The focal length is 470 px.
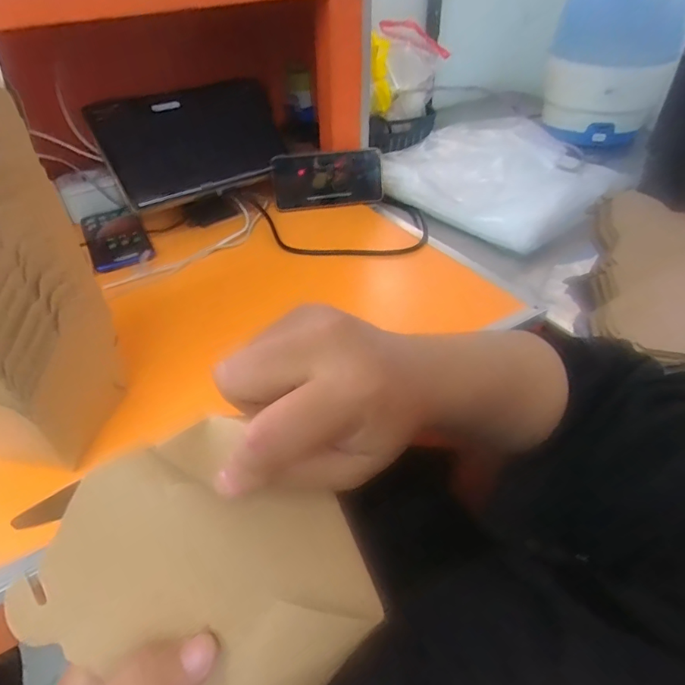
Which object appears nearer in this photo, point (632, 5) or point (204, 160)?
point (204, 160)

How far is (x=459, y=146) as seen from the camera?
0.757 m

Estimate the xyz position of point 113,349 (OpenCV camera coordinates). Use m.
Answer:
(-0.192, 0.006, 0.389)

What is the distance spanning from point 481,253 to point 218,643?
0.617m

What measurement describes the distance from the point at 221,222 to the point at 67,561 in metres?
0.584

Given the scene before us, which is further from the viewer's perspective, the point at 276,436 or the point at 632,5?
the point at 632,5

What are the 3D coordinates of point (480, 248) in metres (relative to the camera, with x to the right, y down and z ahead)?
(0.202, -0.139, 0.684)

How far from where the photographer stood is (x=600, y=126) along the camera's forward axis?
35.42 inches

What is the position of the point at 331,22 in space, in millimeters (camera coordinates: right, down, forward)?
(-14, -419, 608)

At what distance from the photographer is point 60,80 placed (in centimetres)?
65.7

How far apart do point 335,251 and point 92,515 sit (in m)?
0.519

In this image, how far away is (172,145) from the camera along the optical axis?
0.706 m

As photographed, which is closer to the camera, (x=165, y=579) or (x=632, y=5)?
(x=165, y=579)

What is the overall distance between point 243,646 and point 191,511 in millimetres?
54

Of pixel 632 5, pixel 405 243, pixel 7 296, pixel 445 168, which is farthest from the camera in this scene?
pixel 632 5

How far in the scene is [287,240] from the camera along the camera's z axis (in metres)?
0.655

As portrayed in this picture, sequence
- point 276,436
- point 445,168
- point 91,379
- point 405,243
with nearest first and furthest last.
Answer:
point 276,436 < point 91,379 < point 405,243 < point 445,168

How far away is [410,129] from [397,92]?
0.082 m

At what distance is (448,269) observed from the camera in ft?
1.958

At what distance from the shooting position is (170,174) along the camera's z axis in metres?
0.720

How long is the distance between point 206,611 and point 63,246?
260 mm

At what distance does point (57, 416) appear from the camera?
339mm

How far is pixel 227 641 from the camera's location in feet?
0.569
